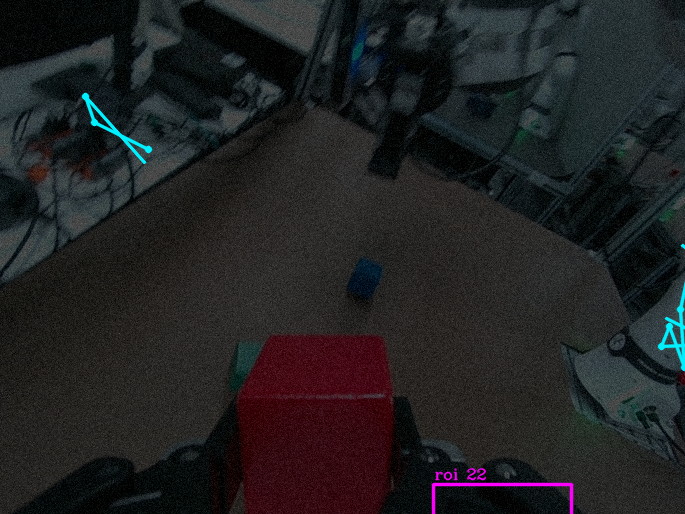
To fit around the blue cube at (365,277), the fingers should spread 6 centimetres.
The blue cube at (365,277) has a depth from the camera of 80 centimetres.
